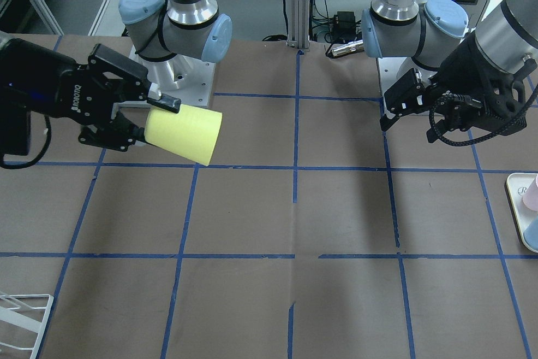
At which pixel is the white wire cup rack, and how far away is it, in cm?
(1, 313), 64.7 cm
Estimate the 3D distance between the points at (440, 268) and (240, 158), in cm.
55.8
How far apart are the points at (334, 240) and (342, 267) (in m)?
0.066
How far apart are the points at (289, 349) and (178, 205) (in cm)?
42.3
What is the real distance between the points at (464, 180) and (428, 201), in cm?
12.4
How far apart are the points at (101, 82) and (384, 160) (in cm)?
69.2
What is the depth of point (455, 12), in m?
0.935
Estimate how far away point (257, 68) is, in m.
1.144
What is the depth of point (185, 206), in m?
0.904
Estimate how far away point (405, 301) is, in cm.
81.3
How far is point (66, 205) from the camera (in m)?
0.889
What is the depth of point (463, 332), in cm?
78.8
